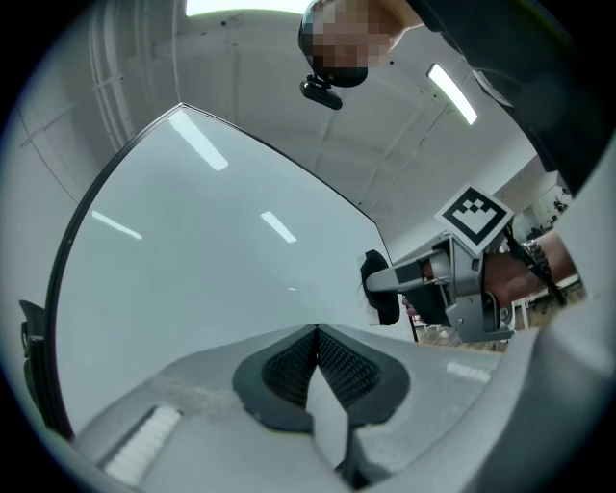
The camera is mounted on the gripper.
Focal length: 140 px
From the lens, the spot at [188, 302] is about 0.14 m away.
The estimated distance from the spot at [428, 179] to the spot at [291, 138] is 2.51 m.
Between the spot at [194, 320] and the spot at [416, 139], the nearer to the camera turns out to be the spot at [194, 320].
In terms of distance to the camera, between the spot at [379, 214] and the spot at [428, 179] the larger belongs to the spot at [379, 214].
